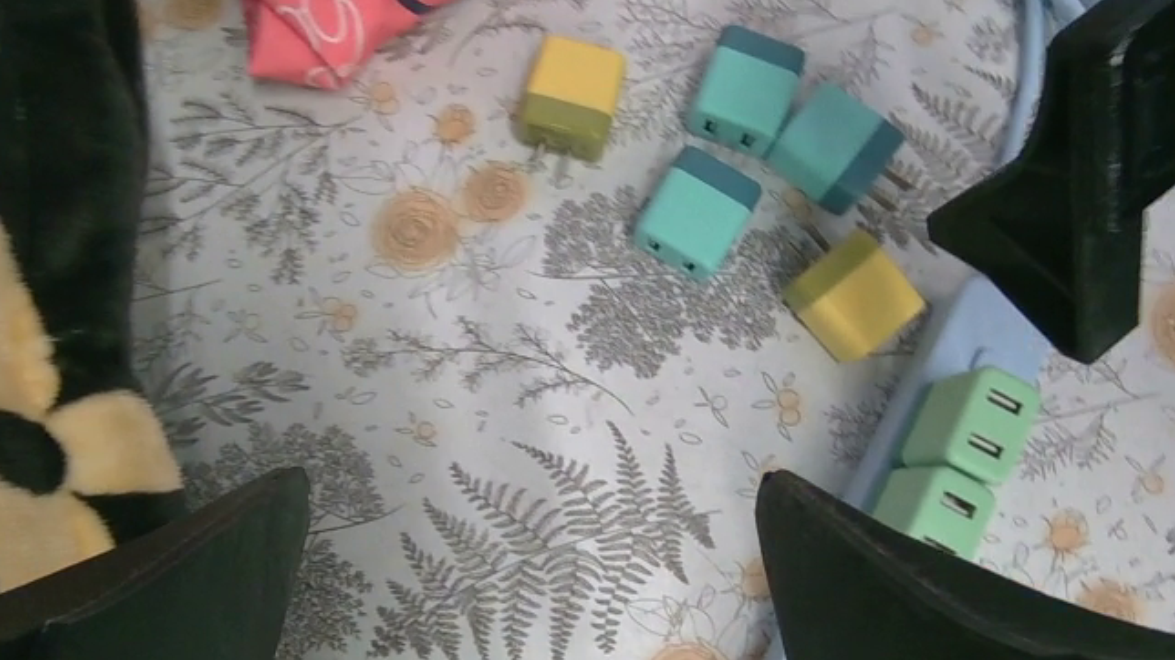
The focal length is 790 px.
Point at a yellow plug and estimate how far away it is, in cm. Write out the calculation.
Location: (851, 298)
Opposite edges: (813, 333), (895, 264)
Size in pixels = √((895 − 813)² + (333 − 264)²) = 107 px
True size ≈ 4.5 cm
Depth = focal length × true size / size in pixels = 790 × 4.5 / 107 = 33.2 cm
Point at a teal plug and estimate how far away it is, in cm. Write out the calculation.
Location: (688, 228)
Opposite edges: (667, 264), (727, 164)
Size in pixels = √((727 − 667)² + (264 − 164)²) = 117 px
True size ≈ 5.0 cm
Depth = focal length × true size / size in pixels = 790 × 5.0 / 117 = 33.8 cm
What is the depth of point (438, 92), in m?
0.374
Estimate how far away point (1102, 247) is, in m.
0.200
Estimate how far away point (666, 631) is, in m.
0.338
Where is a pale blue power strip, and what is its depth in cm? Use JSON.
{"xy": [978, 334], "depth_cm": 33.1}
